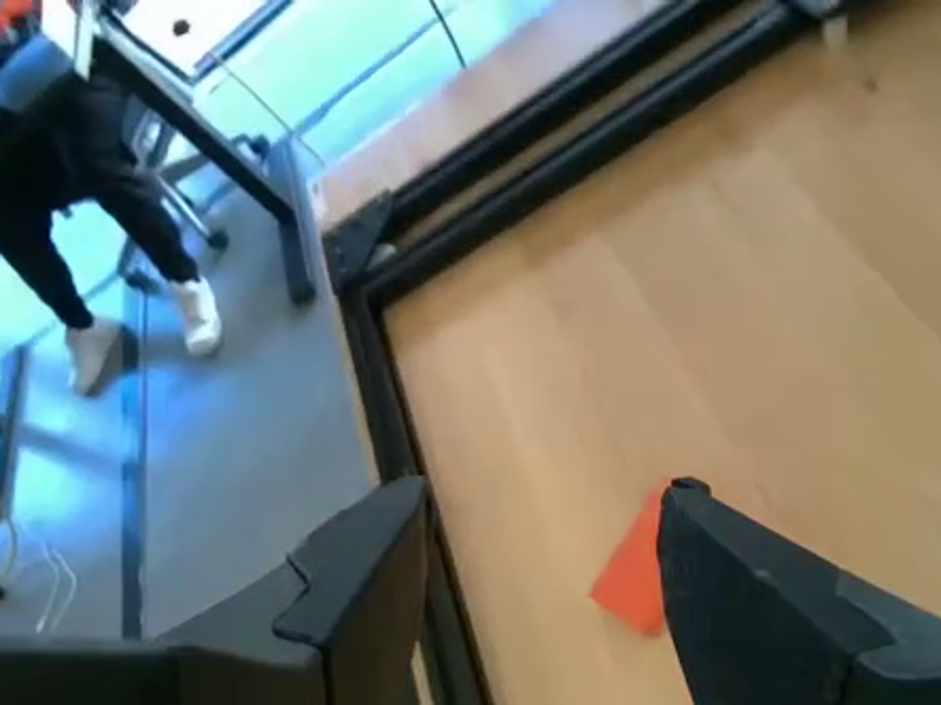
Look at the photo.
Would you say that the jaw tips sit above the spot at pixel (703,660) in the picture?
yes
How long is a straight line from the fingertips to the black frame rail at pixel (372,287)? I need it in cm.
36.1 centimeters
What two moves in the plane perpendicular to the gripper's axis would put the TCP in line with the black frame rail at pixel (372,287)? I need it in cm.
left by 8.2 centimeters, down by 3.6 centimeters
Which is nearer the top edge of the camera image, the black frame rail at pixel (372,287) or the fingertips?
the black frame rail at pixel (372,287)
